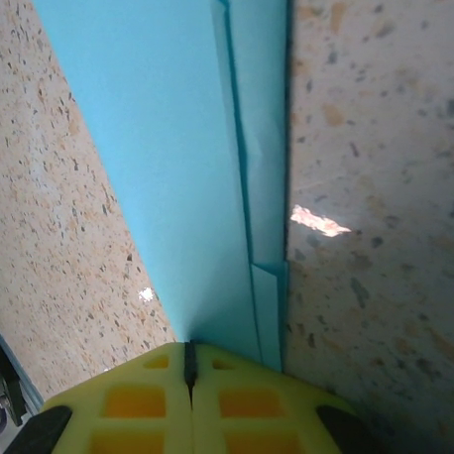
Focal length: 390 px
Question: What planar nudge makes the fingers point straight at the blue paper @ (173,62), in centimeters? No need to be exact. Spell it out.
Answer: Zero centimetres left, seven centimetres up

